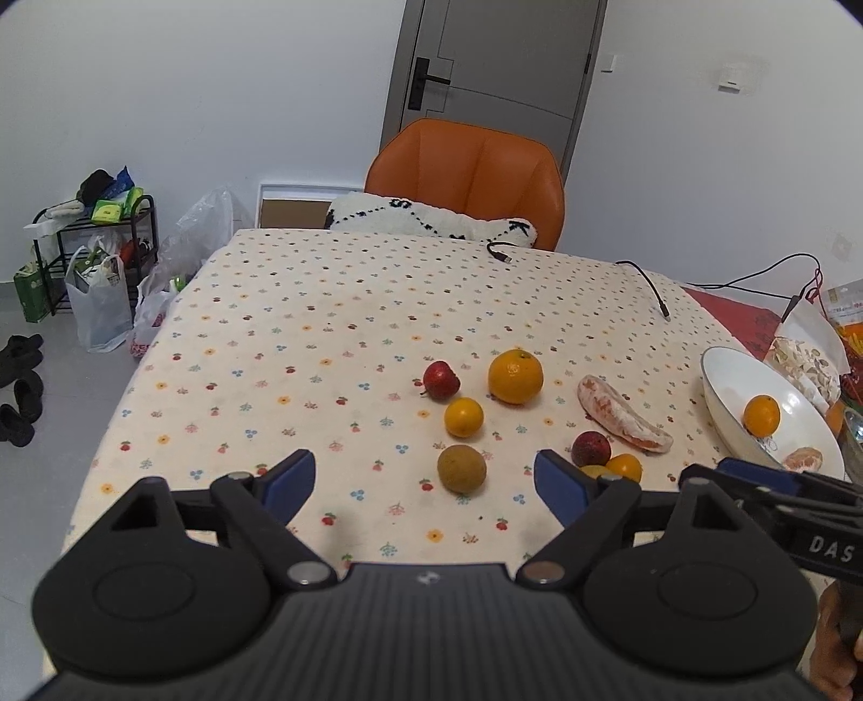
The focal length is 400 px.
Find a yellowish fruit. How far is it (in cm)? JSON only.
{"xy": [513, 373], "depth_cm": 26.6}
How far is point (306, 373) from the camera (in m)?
0.267
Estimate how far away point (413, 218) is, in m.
0.848
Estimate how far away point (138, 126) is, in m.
1.157
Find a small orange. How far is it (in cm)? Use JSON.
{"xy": [621, 461], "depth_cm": 22.3}
